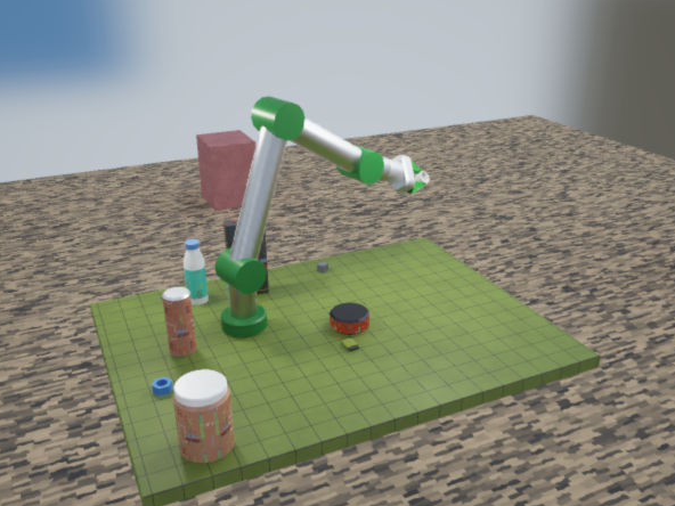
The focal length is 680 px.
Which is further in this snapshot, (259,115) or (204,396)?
(259,115)

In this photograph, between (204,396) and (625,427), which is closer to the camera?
(204,396)

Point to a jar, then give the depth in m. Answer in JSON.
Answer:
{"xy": [203, 416], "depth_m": 1.042}

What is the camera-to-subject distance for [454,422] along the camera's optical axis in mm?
2626

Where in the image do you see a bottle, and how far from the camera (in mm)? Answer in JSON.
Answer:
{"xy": [195, 272], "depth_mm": 1527}

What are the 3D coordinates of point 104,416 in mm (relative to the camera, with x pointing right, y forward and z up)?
(-909, 2682, -638)

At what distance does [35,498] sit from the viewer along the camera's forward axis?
2.290 m

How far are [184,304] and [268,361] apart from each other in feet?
0.648

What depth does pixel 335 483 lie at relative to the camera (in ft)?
7.662

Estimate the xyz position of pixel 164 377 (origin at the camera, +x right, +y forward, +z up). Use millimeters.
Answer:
(-320, 1271, -231)

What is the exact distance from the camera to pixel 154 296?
5.241ft

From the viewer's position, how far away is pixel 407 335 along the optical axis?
1430 millimetres

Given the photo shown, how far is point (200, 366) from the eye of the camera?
4.377 feet

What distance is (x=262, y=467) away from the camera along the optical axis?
1.096m

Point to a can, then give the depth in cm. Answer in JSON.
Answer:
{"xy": [179, 321], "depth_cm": 132.6}

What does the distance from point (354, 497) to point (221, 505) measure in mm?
436

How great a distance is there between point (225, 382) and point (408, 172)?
0.744 meters

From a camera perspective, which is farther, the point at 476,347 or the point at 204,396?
the point at 476,347

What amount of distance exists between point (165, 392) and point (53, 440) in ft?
5.144

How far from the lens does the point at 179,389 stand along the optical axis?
1.057m
